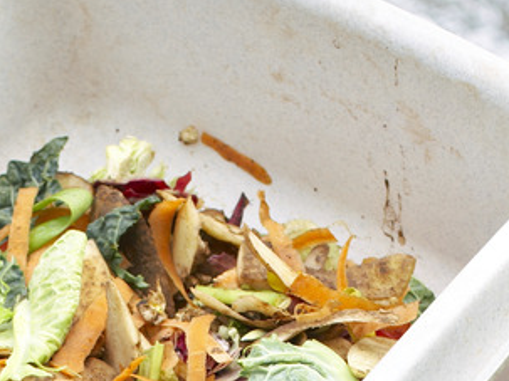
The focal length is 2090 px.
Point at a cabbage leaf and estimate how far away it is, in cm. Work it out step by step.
Location: (46, 307)
Opposite edges: (17, 380), (78, 230)
Size in pixels = √((78 − 17)² + (380 − 230)²) = 162 px
True size ≈ 7.3 cm
Depth = focal length × true size ÷ size in pixels = 2090 × 7.3 ÷ 162 = 94.2 cm
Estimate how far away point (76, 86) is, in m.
1.09
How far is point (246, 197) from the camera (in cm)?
103.6
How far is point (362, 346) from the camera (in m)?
0.91
